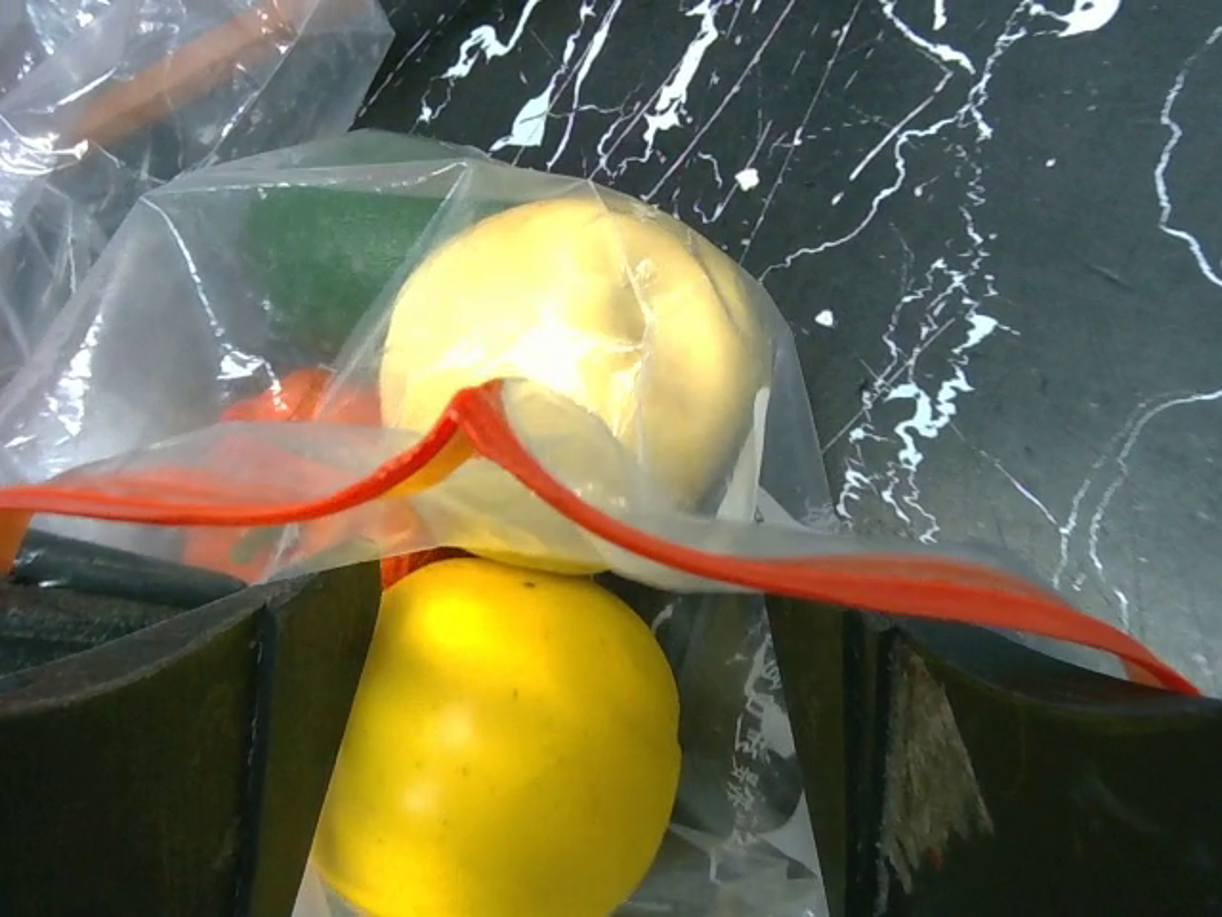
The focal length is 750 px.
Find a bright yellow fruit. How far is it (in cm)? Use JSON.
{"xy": [506, 778], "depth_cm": 12.3}
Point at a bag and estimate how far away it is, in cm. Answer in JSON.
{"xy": [461, 358], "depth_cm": 13.9}
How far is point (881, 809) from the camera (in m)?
0.094
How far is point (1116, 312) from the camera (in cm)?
16.9
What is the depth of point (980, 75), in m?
0.191
